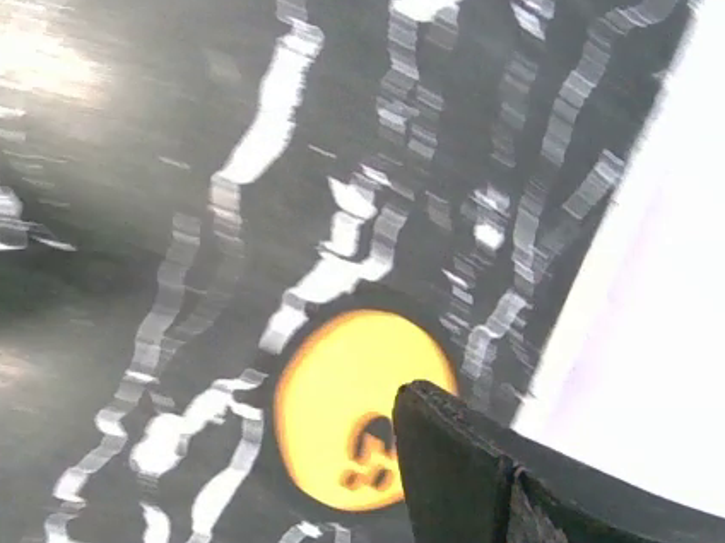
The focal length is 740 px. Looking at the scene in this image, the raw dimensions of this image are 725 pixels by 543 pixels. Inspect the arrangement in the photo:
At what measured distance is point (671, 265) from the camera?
1.077ft

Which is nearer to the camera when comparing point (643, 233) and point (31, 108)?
point (31, 108)

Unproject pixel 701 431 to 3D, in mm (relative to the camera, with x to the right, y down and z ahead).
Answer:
(127, 61, 307)

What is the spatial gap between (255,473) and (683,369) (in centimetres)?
18.0

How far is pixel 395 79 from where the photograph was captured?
0.23 m

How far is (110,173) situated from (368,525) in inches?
6.28

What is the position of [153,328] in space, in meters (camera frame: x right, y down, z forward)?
(-0.060, 0.016, 0.207)

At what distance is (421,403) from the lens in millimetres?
134

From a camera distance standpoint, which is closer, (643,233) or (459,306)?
(459,306)

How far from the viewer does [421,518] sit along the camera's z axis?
0.13 m

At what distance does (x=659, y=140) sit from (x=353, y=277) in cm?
13.7

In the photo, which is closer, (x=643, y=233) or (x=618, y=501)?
(x=618, y=501)

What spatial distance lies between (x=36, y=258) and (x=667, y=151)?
236 mm

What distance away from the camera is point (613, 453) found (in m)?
0.33

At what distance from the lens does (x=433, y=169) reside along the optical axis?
0.25 meters

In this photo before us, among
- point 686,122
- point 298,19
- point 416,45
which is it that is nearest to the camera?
point 298,19

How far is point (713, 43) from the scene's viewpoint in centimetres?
30.4

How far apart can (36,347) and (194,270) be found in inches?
1.94

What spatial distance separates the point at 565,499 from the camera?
3.49 inches

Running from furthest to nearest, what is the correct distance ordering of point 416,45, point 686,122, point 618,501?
1. point 686,122
2. point 416,45
3. point 618,501

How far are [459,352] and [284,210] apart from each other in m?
0.09

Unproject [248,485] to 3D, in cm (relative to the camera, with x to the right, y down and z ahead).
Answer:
(-3.8, 7.1, 23.9)

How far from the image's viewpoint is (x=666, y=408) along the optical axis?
1.047ft
